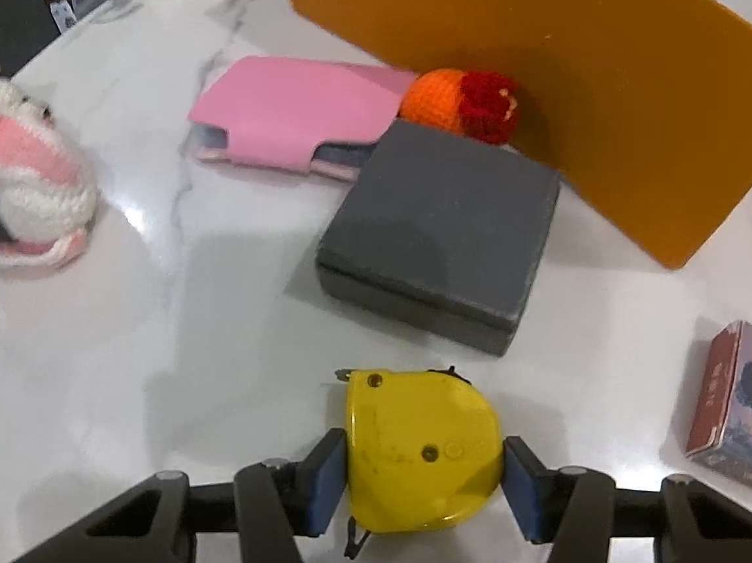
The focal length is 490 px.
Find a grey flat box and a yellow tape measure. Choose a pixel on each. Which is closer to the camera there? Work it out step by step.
Grey flat box: pixel (441, 230), depth ≈ 16.5 cm
Yellow tape measure: pixel (419, 445), depth ≈ 13.1 cm
Depths: 13.1 < 16.5
Closer to the camera: yellow tape measure
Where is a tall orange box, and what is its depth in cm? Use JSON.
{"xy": [598, 60], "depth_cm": 15.7}
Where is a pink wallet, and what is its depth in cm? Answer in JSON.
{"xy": [298, 113], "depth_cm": 20.0}
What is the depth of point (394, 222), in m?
0.17
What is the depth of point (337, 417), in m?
0.17
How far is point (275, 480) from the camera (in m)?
0.09
